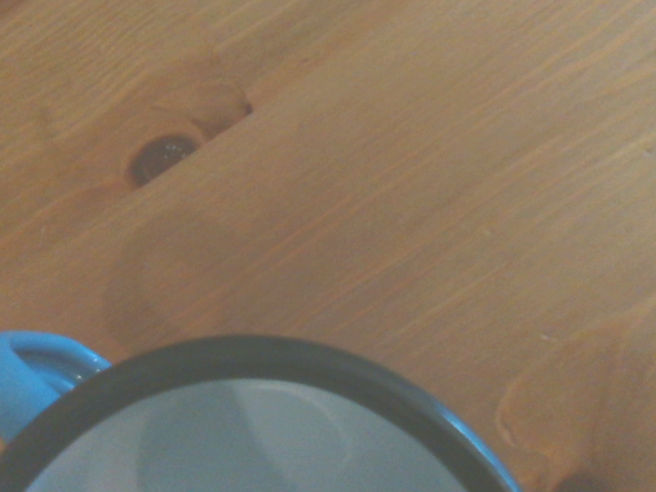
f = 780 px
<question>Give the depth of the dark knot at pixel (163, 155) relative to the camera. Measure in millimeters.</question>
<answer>200 mm.</answer>
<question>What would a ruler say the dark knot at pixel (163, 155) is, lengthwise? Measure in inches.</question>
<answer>0.6 in.</answer>
